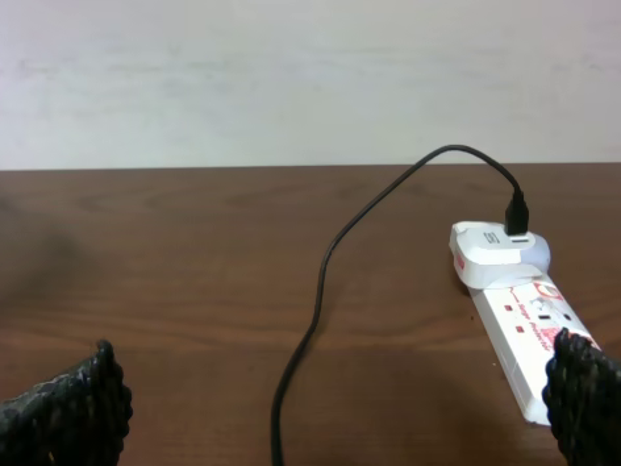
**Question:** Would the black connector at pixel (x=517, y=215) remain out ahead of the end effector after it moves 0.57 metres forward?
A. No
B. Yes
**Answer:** A.

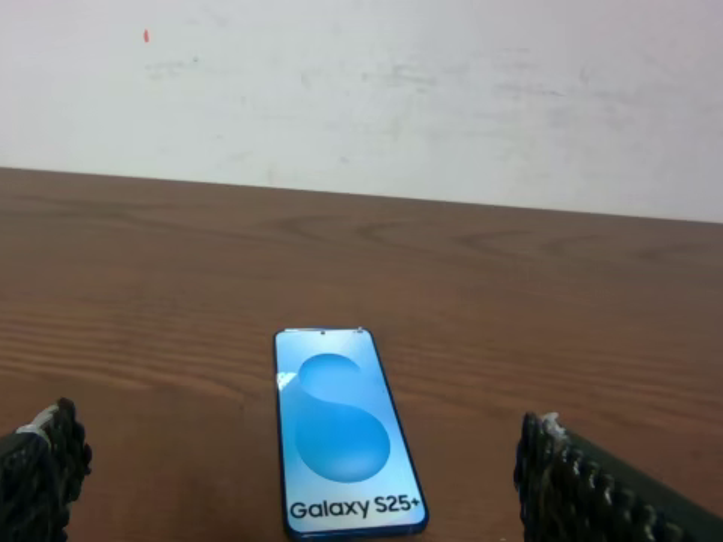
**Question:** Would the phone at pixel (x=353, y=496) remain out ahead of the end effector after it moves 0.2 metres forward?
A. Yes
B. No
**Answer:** B.

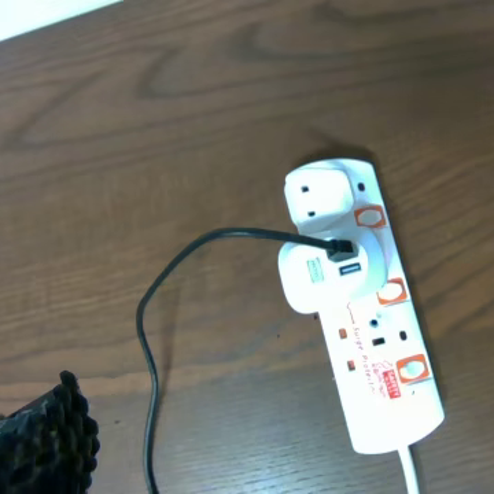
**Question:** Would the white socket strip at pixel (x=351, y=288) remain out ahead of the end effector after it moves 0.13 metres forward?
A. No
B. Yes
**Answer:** B.

